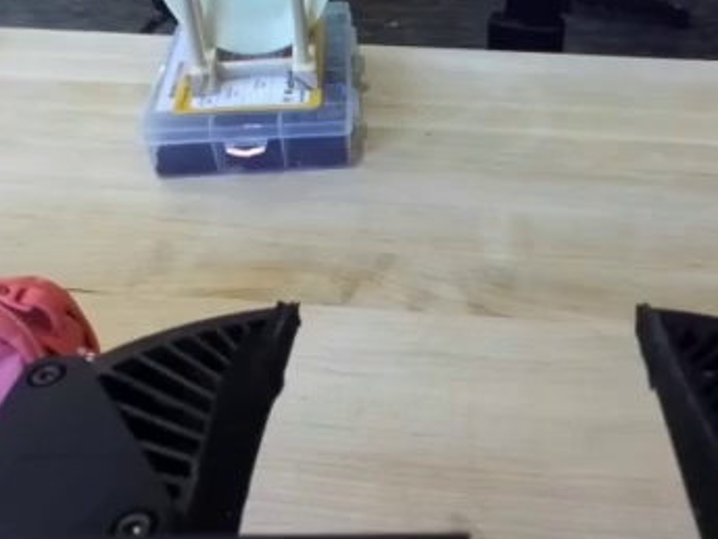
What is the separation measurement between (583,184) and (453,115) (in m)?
0.120

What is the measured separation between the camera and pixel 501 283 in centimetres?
41.6

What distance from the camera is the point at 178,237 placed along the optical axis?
46.7cm

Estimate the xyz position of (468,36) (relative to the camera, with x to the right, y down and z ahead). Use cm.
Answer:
(38.2, -81.4, 262.1)

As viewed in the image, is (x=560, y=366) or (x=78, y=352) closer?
(x=78, y=352)

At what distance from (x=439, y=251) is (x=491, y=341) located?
2.97 inches

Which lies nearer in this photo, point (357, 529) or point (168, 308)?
point (357, 529)

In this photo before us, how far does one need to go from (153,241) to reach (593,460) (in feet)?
0.917

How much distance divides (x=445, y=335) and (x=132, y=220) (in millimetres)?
211

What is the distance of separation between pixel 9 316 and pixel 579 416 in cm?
24.1

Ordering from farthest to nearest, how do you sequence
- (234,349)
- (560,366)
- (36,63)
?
1. (36,63)
2. (560,366)
3. (234,349)

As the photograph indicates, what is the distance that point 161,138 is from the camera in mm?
494

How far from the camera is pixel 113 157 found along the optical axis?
0.537 m

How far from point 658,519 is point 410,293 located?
0.566 feet

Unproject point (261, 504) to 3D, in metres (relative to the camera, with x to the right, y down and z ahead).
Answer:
(-0.039, 0.098, 0.329)

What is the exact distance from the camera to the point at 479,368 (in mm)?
373

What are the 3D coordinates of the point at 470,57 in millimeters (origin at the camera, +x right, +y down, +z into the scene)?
(92, -176, 622)

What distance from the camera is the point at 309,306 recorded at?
41.5 centimetres

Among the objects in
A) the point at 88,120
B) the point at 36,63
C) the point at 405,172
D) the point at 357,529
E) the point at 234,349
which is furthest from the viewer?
the point at 36,63

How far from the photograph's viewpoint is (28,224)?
486 millimetres

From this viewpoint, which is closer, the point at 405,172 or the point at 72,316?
the point at 72,316

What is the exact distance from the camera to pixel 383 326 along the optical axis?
0.399 meters

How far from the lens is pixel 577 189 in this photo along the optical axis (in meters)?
0.477
